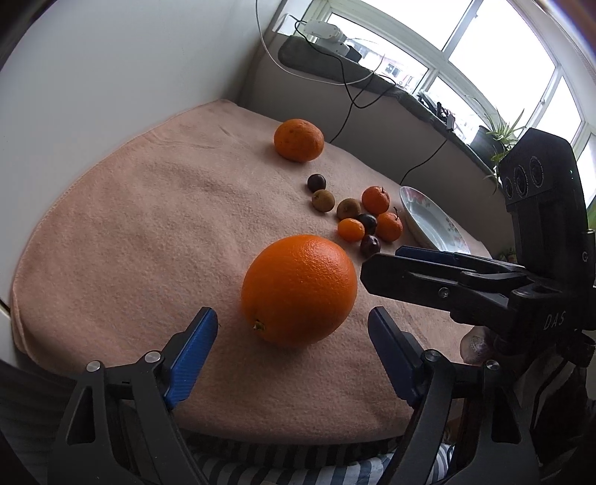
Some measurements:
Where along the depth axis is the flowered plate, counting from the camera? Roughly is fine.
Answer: approximately 37 cm
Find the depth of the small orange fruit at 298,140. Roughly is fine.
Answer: approximately 28 cm
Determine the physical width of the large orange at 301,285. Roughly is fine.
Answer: approximately 7 cm
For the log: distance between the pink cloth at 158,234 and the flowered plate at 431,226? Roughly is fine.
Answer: approximately 42 cm
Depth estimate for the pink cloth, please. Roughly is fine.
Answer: approximately 15 cm
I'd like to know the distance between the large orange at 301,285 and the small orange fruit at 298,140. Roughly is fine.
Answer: approximately 24 cm
